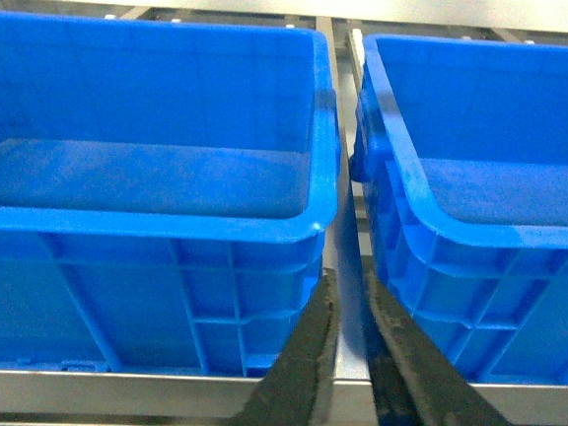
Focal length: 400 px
What's the depth to the metal roller rack at (24, 396)? 27.8 centimetres
Which way is the metal roller rack at (24, 396) from the fingertips, left or right, and how far? Left 21.3 centimetres
